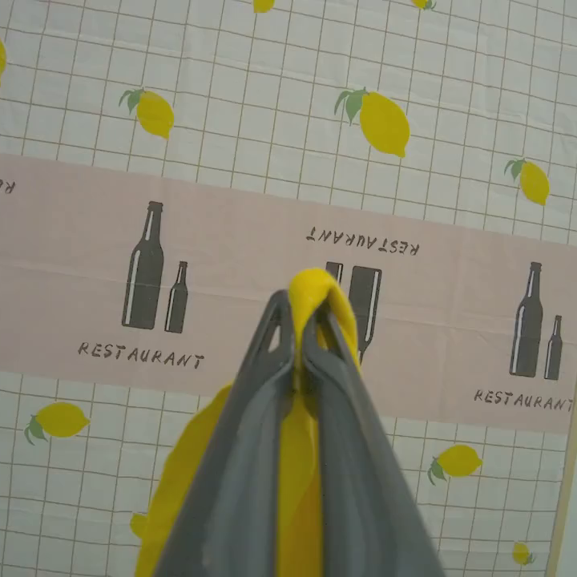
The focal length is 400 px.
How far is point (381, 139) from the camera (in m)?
0.587
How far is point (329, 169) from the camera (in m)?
0.580
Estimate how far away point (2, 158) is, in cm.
53.8
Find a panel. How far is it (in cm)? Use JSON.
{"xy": [90, 241], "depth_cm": 54.9}
